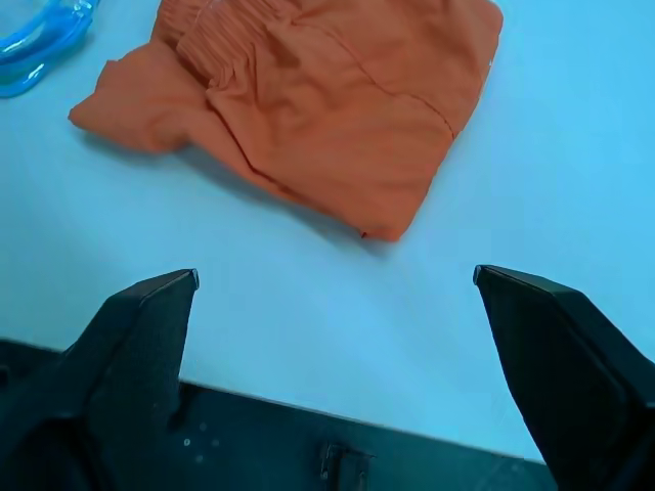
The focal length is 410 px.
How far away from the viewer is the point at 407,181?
22.5cm

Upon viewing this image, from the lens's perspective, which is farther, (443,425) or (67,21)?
(67,21)

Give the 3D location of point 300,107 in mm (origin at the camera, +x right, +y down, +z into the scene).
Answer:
(-12, -81, 238)

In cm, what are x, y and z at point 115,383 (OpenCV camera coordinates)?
(-3.1, 2.1, 6.0)

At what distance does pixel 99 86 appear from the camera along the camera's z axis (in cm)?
25.1

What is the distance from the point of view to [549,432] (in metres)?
0.073

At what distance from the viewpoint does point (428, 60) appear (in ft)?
0.820

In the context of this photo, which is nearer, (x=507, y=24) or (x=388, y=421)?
(x=388, y=421)

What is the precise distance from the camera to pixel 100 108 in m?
0.241

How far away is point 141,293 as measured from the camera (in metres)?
0.077

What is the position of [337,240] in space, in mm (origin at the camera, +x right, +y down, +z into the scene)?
(9, -2, 228)

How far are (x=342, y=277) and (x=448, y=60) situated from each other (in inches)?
5.89

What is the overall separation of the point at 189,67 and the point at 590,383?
26.9 cm

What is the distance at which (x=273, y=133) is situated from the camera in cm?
24.2

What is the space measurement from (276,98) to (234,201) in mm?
67

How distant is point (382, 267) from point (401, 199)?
0.127 ft

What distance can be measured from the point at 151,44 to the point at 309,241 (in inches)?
6.70

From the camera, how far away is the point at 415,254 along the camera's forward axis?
0.224 m

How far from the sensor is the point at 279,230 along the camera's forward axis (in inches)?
9.14

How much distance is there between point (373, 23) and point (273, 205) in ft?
0.427
